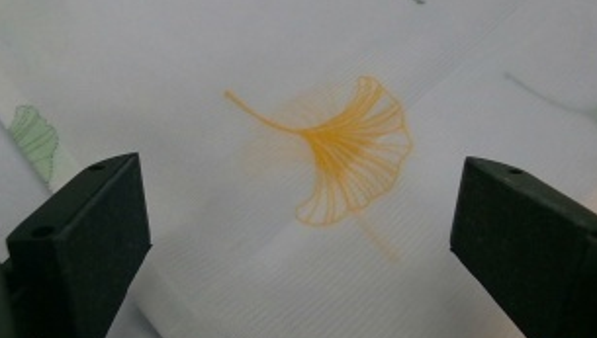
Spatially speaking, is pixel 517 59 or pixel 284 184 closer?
pixel 284 184

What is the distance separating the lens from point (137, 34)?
0.501 feet

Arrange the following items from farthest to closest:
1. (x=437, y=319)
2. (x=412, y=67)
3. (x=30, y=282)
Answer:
(x=412, y=67) → (x=437, y=319) → (x=30, y=282)

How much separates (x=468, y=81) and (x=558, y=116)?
31 millimetres

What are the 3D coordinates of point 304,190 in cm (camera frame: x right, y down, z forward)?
(0.2, 0.6, 12.6)

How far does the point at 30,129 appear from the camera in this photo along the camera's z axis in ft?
0.426

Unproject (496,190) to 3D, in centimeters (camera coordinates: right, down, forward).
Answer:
(4.0, 0.4, 8.8)

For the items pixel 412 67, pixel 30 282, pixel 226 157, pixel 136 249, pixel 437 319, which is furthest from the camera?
pixel 412 67

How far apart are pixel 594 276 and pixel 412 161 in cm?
6.8

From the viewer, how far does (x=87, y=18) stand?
15.5 cm

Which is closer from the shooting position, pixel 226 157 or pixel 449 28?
pixel 226 157

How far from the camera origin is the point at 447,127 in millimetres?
142

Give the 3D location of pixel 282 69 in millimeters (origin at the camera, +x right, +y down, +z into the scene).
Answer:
(-6, -34, 149)

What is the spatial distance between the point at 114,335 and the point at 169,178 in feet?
0.150

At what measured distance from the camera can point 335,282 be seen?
0.113m

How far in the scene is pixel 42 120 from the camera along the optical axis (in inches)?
5.19

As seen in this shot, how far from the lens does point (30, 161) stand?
124 millimetres

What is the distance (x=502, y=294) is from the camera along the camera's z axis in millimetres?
87

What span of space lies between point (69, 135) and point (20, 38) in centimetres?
5.0

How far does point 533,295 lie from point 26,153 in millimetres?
138

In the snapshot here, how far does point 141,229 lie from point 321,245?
0.050 metres

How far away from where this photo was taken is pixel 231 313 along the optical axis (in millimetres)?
107

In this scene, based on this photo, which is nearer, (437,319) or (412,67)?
(437,319)
